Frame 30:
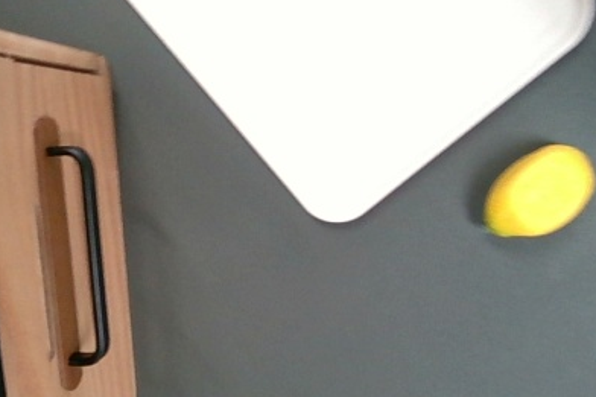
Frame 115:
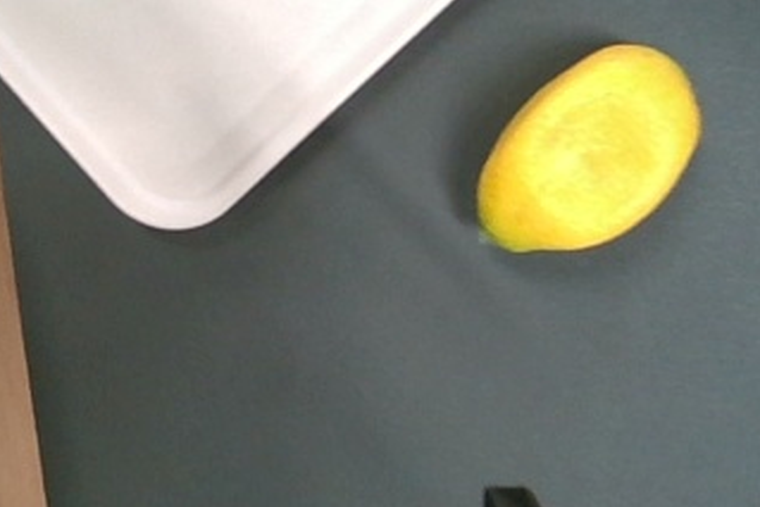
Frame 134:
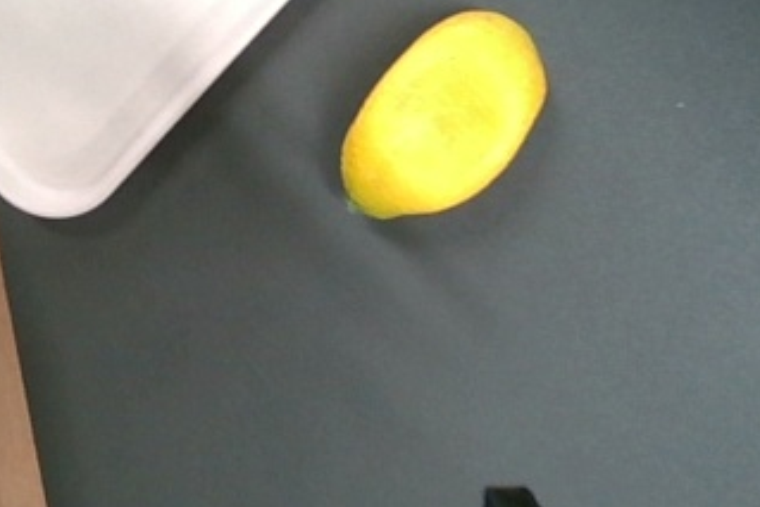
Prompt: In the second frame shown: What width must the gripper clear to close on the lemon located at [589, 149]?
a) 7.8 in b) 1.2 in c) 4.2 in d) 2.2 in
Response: d

